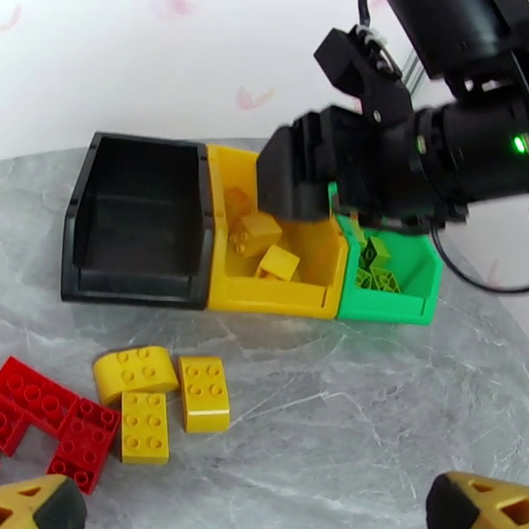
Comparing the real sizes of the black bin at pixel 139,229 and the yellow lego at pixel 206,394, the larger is the black bin.
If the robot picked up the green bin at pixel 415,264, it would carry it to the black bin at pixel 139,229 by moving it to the left in the frame.
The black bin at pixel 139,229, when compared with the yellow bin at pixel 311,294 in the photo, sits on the left.
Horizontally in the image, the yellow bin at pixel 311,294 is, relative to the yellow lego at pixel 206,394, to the right.
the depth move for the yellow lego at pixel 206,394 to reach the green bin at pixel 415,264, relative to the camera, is farther
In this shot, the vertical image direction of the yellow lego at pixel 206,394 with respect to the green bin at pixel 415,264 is down.
